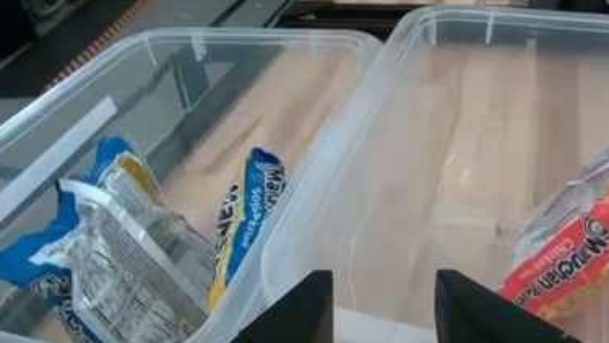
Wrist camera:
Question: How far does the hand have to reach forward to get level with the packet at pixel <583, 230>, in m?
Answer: ~0.145 meters

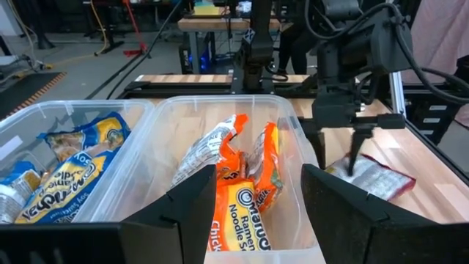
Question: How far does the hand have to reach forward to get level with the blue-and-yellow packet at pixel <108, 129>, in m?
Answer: ~0.243 meters

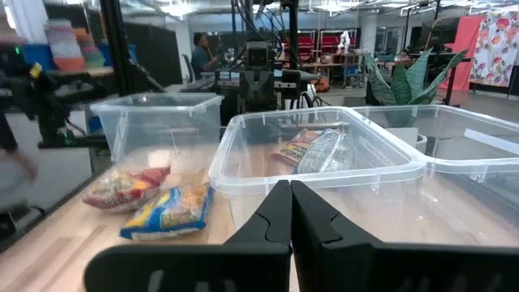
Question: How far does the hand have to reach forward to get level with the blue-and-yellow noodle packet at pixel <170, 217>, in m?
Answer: ~0.203 meters

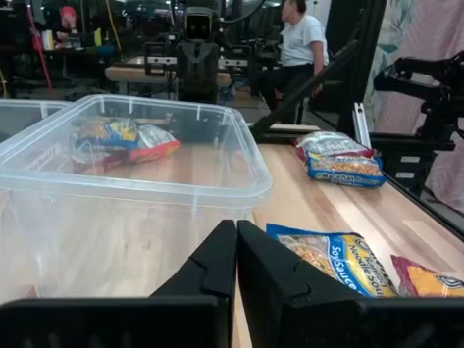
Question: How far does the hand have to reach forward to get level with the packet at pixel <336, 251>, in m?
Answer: ~0.183 meters

